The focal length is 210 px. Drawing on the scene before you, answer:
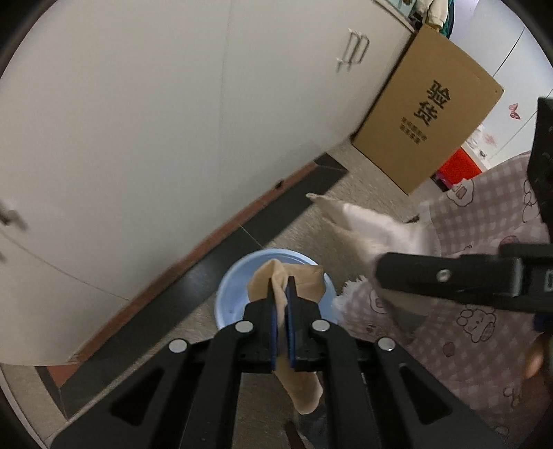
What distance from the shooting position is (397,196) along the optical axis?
39.44 inches

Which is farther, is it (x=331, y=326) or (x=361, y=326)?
(x=361, y=326)

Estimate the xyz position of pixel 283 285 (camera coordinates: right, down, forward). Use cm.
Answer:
(0.3, 3.1, 11.7)

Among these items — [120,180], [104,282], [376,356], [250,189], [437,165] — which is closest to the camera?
[376,356]

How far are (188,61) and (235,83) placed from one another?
102 mm

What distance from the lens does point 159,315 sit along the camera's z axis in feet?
1.818

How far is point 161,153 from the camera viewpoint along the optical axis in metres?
0.273

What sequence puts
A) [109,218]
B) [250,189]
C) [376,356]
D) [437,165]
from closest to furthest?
1. [376,356]
2. [109,218]
3. [250,189]
4. [437,165]

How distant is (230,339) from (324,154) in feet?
3.432

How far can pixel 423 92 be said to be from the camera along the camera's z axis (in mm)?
620

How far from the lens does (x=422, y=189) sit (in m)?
1.095

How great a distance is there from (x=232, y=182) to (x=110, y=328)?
1.983 ft

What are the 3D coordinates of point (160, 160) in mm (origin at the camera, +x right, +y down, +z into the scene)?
(-182, -109, 282)

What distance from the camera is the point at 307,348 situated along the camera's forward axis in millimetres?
71

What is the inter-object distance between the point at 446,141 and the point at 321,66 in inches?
29.51

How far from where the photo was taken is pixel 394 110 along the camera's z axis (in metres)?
0.785

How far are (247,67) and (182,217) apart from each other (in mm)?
346

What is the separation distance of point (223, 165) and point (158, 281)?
1.345 feet

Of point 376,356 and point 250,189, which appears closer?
point 376,356

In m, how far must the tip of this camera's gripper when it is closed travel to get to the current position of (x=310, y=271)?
0.030

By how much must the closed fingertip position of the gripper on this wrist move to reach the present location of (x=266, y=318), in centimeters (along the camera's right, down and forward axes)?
(-0.5, 0.4, -4.1)

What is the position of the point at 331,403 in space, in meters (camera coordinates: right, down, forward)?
(0.016, 0.051, 0.045)

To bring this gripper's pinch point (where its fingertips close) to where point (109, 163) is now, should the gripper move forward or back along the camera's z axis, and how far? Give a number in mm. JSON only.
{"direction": "forward", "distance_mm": 72}

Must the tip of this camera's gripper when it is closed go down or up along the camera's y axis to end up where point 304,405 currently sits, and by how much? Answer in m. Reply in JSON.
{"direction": "down", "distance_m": 0.078}

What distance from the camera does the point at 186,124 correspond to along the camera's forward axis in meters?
0.269

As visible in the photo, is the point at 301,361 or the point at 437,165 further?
the point at 437,165

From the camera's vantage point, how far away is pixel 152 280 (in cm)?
54.1
